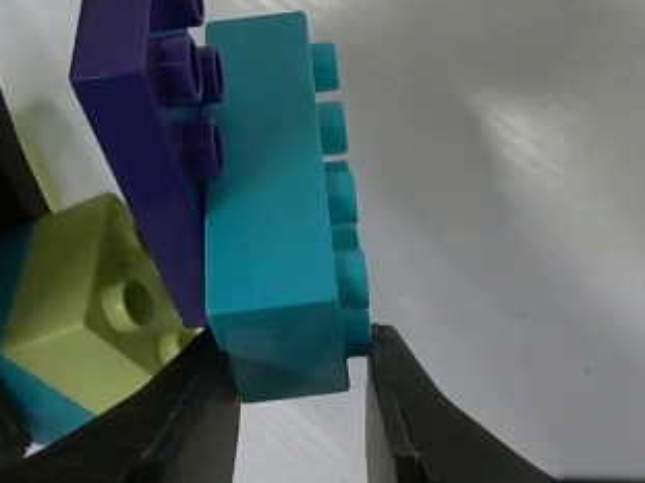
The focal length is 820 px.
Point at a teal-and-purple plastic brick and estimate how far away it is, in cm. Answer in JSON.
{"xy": [285, 262], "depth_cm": 12.0}
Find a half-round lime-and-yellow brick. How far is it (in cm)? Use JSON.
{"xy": [59, 299], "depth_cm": 14.3}
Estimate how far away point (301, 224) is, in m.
0.12
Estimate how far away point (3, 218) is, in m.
0.16
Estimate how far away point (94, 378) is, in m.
0.15
